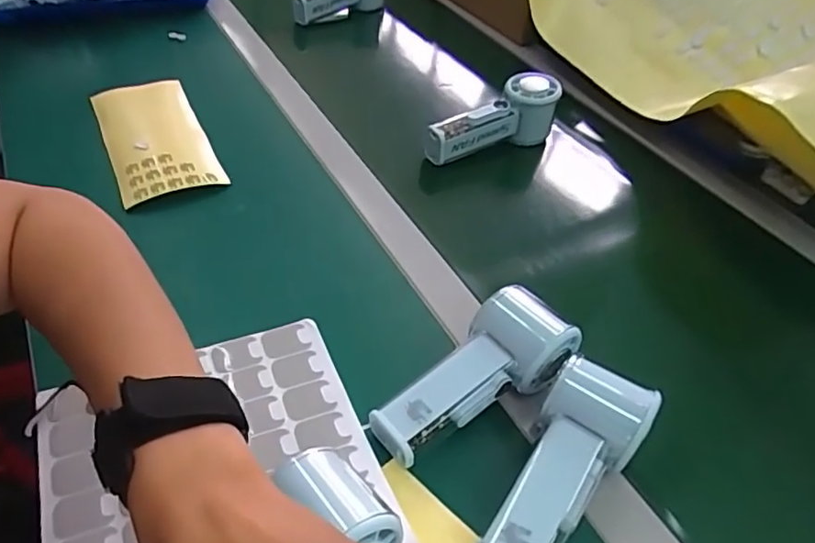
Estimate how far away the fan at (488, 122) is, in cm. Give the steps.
Edge pixels: (427, 130), (558, 103)
Real span ≈ 14.5 cm
Span in pixels = √((558 - 427)² + (130 - 103)²) = 134 px
Focal length ≈ 590 px
Distance = focal length × real span / span in pixels = 590 × 14.5 / 134 = 63.8 cm
